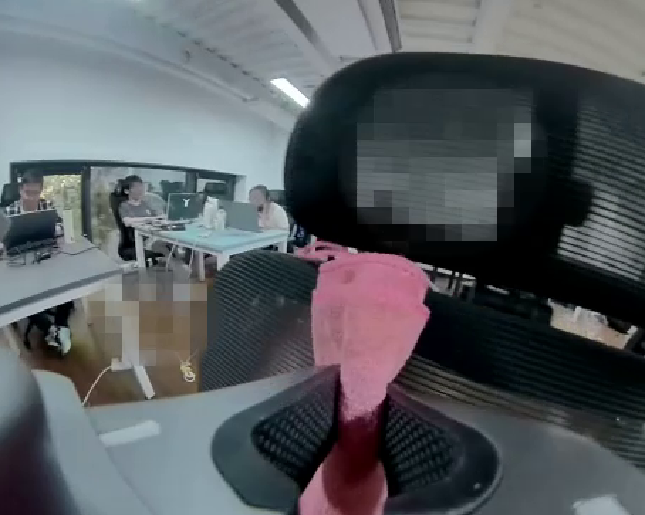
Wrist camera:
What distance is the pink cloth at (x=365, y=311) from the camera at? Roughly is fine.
~10 cm.
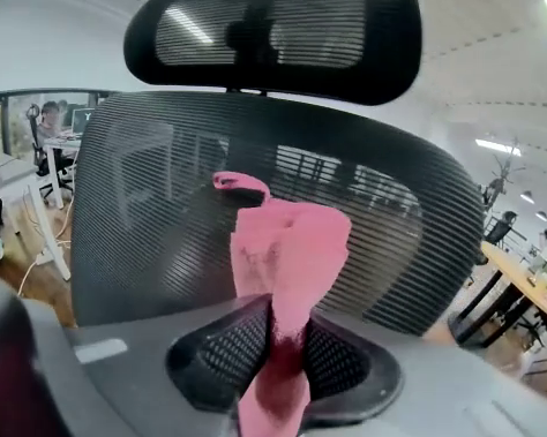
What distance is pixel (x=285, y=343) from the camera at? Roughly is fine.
~9 cm.
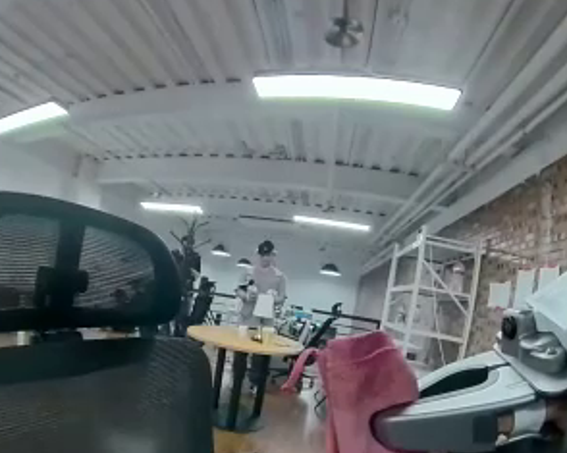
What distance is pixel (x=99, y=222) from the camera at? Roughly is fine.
~31 cm.
